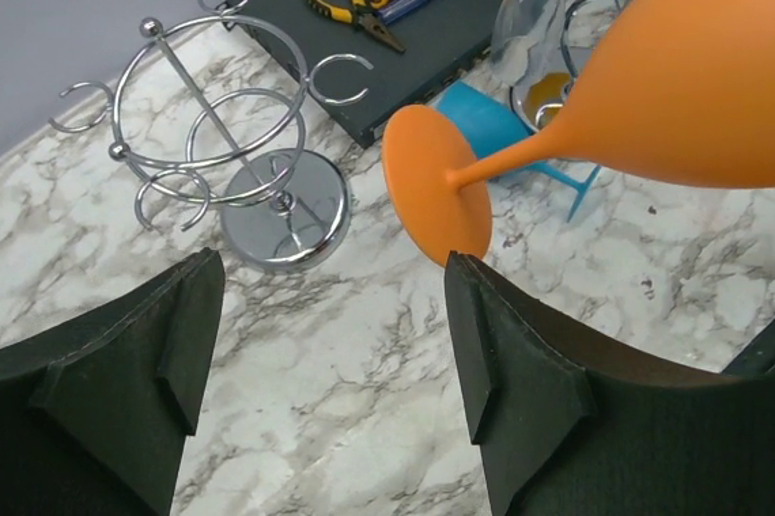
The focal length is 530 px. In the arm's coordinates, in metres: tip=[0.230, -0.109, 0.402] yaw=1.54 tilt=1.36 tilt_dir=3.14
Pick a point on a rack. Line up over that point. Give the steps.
Rack: pixel (284, 204)
Spot straight below the gripper: (399, 413)
Gap right in the image ≈ -0.113 m
Gap up in the image ≈ 0.208 m
Image right, in the arm's axes = (cos(yaw), sin(yaw)) = (cos(1.54), sin(1.54)) = (0.031, 1.000)
Image up, in the arm's axes = (-sin(yaw), cos(yaw)) = (-1.000, 0.031)
Move = gap right × image right + gap up × image up = -0.113 × (0.031, 1.000) + 0.208 × (-1.000, 0.031) = (-0.212, -0.107) m
Target = tip + move = (0.230, -0.109) + (-0.212, -0.107) = (0.018, -0.216) m
Distance to move = √((-0.212)² + (-0.107)²) = 0.237 m
Lined up before the move (within 0.02 m)? 0.237 ≥ 0.02, so no
